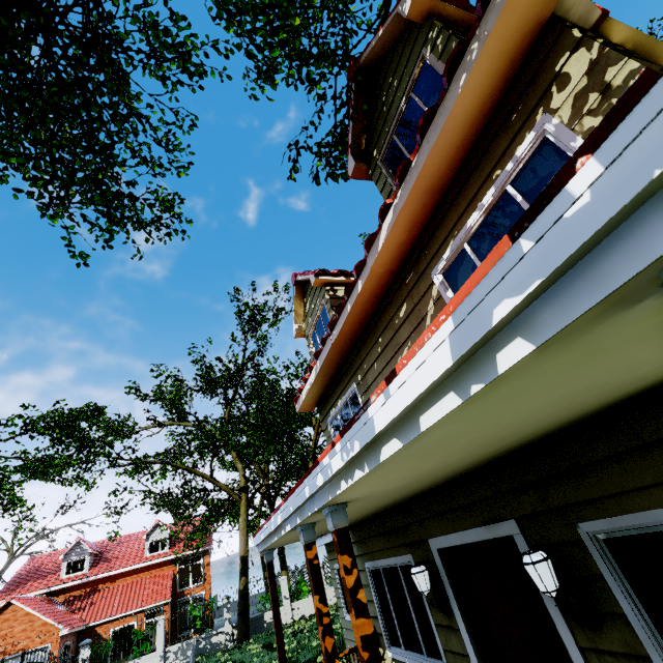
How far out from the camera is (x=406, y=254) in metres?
4.90

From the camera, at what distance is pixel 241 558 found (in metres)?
19.0

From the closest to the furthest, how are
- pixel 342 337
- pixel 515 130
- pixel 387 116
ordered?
pixel 515 130
pixel 387 116
pixel 342 337

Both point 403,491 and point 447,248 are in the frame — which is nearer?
point 403,491

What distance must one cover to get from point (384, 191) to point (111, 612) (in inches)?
1388

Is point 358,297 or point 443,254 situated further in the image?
point 358,297

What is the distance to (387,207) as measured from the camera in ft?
15.3

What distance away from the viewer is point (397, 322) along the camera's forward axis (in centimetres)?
523

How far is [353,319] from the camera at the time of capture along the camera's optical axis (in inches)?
235

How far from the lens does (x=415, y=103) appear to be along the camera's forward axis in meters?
4.67

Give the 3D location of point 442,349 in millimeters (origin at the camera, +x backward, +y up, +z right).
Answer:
(-1340, -73, 450)

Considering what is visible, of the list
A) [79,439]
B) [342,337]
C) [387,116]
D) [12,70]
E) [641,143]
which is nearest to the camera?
[641,143]

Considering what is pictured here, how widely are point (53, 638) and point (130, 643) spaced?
34.1 feet

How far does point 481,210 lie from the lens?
11.9 feet

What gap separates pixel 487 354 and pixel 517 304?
255 mm

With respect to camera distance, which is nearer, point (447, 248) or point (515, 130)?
point (515, 130)

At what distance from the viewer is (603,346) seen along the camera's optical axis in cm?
121

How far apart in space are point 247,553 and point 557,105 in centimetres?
2308

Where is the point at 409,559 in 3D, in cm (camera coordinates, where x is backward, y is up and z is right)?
(-517, -356, 122)

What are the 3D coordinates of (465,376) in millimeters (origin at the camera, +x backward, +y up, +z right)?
(-1315, -179, 532)

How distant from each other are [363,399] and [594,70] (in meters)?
5.29

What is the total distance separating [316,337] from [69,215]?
8665 mm

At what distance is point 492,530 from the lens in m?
3.63
